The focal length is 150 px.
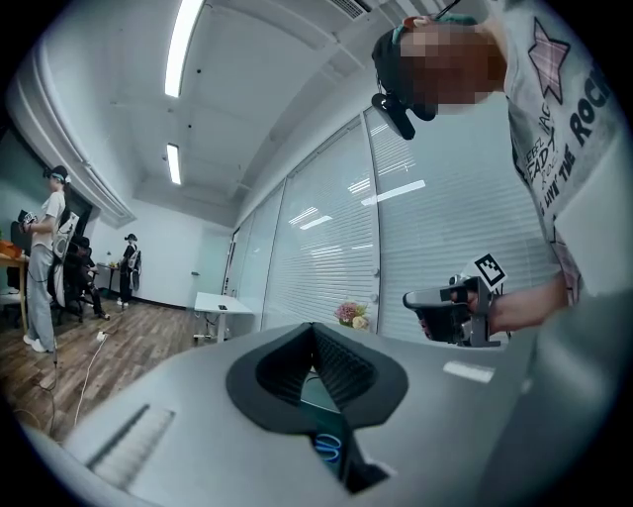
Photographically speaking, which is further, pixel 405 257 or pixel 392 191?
pixel 392 191

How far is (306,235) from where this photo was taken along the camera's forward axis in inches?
42.74

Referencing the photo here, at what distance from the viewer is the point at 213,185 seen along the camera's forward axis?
3.52 m

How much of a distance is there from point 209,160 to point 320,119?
2.77 metres

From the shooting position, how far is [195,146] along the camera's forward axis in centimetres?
219.1

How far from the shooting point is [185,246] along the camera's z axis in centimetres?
324.6

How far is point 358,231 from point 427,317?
0.56m

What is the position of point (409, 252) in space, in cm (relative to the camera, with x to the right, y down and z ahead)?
(36.5, 0.2, 52.0)

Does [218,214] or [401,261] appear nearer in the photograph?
[401,261]

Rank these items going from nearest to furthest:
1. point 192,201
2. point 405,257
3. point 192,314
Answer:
1. point 405,257
2. point 192,314
3. point 192,201

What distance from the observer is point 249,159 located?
8.964ft

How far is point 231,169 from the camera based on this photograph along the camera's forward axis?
9.828 feet

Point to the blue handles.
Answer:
[329,447]

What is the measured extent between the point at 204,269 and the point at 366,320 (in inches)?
174.80

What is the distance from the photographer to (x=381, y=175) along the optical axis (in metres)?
0.69

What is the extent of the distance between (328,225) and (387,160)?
496 millimetres

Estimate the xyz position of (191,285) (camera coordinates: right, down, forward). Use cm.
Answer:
(-329.4, 91.3, 327.2)

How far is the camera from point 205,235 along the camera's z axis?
3614mm
